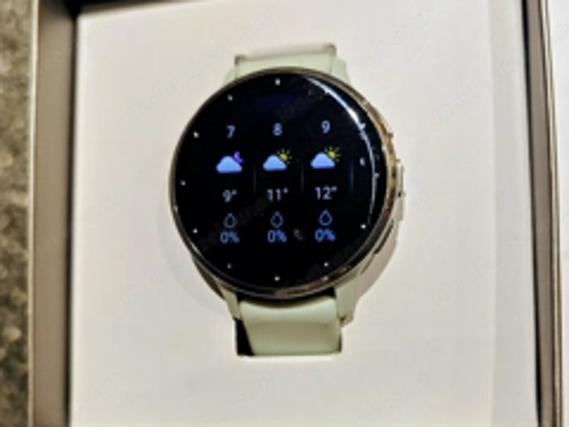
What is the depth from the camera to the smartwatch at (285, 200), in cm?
13.2
